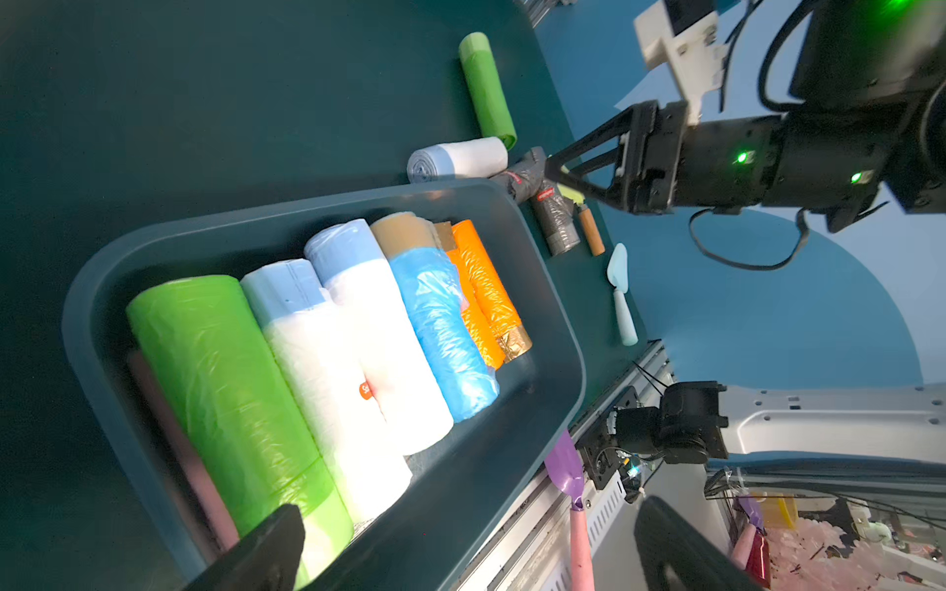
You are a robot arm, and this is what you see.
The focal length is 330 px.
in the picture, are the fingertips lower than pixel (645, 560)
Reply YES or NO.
NO.

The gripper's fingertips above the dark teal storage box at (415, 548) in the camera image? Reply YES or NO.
YES.

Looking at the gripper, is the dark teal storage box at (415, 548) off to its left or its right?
Confirmed: left.

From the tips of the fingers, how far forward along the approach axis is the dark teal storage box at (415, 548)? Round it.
8 cm from the fingertips.

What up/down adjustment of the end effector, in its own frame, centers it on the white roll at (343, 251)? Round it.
Move 3 cm up.

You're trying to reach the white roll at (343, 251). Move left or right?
Easy: left.

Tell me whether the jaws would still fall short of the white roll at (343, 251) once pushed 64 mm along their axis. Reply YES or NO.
YES

